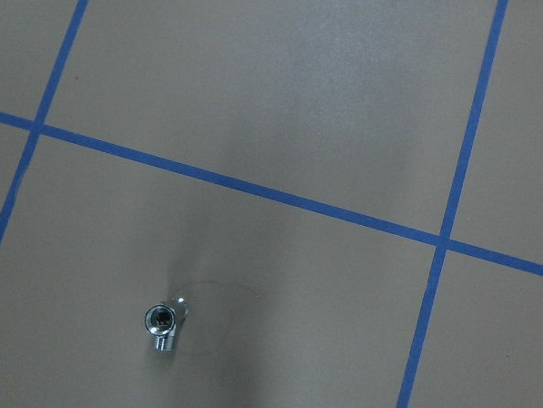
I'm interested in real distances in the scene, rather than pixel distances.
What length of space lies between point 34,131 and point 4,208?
7.8 centimetres

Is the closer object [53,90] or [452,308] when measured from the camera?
[452,308]

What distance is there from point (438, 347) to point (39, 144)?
422 mm

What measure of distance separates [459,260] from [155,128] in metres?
0.314

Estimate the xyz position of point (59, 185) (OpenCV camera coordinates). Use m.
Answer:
(-0.202, -0.018, 0.403)

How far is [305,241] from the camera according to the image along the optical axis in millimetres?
394

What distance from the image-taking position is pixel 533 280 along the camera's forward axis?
388mm

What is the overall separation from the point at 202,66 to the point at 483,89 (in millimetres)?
276

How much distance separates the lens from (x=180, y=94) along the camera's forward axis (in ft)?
1.344

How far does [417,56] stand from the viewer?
0.409m

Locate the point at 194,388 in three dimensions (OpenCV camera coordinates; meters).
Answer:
(-0.070, 0.167, 0.384)

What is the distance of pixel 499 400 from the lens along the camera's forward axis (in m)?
0.378

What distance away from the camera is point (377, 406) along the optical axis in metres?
0.380

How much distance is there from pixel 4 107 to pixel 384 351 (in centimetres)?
43.0

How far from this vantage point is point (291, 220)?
0.396 meters

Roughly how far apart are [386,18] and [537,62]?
0.511 ft

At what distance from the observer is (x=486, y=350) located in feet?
1.255

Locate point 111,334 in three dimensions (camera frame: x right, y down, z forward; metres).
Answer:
(-0.147, 0.120, 0.389)

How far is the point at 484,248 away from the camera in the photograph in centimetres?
39.1
